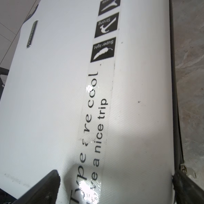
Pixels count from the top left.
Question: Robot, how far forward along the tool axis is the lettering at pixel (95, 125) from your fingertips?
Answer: approximately 0.014 m

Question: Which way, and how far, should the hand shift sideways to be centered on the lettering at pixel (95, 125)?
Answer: left 0.013 m

